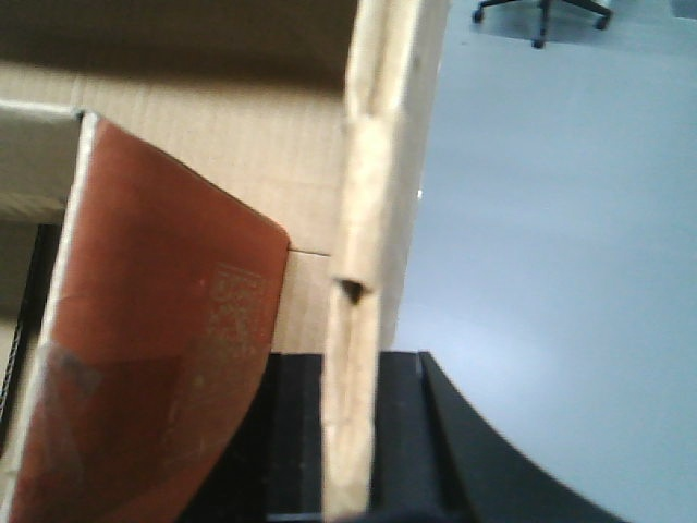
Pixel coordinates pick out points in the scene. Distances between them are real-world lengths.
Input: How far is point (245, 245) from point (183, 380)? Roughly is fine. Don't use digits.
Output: six centimetres
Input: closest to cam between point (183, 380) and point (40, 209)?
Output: point (183, 380)
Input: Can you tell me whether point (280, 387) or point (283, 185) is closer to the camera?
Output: point (280, 387)
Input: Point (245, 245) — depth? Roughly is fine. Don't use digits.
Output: twenty-three centimetres
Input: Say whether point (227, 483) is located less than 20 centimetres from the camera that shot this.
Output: yes
